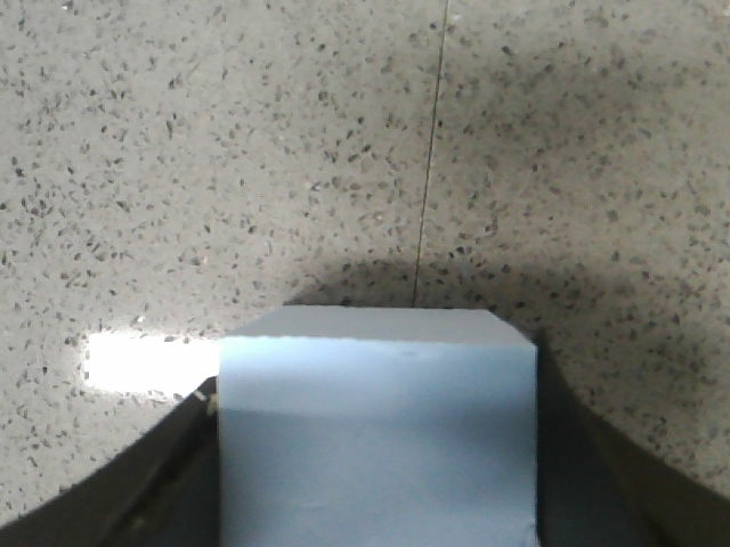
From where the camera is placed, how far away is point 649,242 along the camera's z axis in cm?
16.0

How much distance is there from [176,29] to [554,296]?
13.3cm

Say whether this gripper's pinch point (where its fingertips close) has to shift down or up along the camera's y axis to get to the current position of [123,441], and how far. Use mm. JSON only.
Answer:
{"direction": "down", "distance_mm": 21}

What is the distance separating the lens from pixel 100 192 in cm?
16.4

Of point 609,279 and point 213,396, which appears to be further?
point 609,279

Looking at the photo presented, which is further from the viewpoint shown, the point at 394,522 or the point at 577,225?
the point at 577,225

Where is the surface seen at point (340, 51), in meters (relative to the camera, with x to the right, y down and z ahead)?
(-0.006, -0.060, 0.162)

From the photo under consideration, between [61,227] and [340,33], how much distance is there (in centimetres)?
9.8

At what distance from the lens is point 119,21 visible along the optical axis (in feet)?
0.536

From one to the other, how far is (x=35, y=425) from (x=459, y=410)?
0.131m

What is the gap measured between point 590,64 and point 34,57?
0.523ft

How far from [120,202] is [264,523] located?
0.339 feet

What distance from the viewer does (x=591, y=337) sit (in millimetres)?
160

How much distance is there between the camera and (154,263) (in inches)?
6.43

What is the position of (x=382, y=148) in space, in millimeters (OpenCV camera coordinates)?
(6, -32, 162)

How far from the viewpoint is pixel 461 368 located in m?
0.101

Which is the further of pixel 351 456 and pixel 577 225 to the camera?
pixel 577 225

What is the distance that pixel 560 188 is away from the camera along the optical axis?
160 mm

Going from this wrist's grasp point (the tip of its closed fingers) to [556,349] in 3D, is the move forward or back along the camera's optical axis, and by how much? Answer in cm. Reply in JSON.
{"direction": "forward", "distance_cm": 4.4}

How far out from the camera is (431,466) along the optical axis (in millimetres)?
101

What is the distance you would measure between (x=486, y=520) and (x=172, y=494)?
0.055m

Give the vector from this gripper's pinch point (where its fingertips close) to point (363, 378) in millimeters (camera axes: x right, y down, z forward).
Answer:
(-3, -11, -15)

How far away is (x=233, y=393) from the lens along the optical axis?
4.04 inches

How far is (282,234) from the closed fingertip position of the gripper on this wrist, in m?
0.066

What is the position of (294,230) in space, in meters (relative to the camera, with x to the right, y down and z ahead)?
(-0.019, -0.009, 0.162)
